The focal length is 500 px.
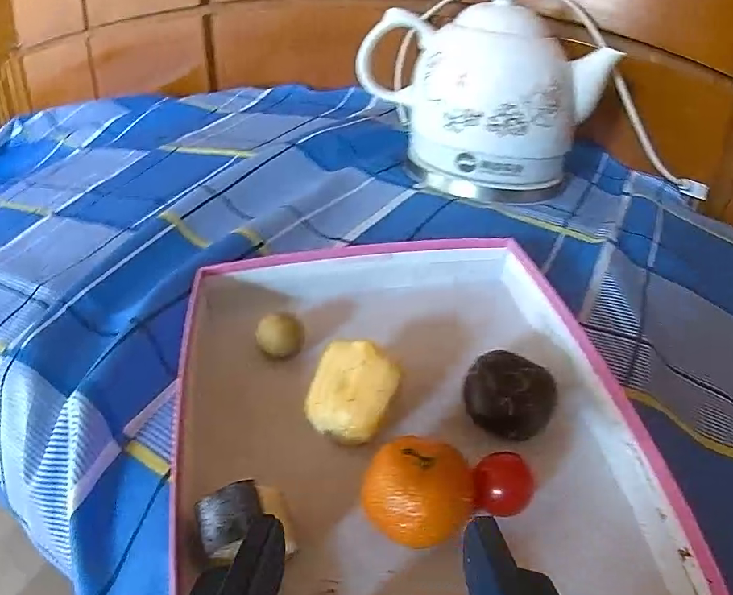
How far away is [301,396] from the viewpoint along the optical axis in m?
0.229

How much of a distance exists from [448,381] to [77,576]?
199 millimetres

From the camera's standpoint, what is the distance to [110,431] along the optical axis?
0.205 metres

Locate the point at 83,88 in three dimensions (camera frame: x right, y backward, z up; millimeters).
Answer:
(-629, -927, 508)

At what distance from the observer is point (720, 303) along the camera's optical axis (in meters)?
0.316

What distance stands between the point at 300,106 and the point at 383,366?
53.9 centimetres

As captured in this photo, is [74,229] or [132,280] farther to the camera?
[74,229]

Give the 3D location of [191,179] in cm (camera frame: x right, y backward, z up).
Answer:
(-16.9, -45.8, 12.2)

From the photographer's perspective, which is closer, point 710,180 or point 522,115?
point 522,115

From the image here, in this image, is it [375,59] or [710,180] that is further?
[375,59]

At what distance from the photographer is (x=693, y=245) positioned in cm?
38.3

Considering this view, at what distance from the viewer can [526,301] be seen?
0.275 meters

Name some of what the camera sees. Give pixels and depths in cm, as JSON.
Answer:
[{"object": "small tan ball", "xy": [279, 336], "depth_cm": 23.9}, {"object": "pink-rimmed tray", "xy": [590, 493], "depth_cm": 18.6}, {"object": "yellow chunk", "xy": [351, 390], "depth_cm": 20.2}, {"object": "dark round fruit", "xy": [507, 393], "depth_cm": 20.0}, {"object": "white kettle", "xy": [493, 101], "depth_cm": 36.5}, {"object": "red tomato", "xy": [503, 485], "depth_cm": 16.8}]

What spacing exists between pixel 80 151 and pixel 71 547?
590mm

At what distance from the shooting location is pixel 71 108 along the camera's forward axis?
68.7cm

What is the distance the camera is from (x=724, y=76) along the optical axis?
39.8 cm

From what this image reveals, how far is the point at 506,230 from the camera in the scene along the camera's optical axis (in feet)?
1.211

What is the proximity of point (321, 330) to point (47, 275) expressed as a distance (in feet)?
0.781
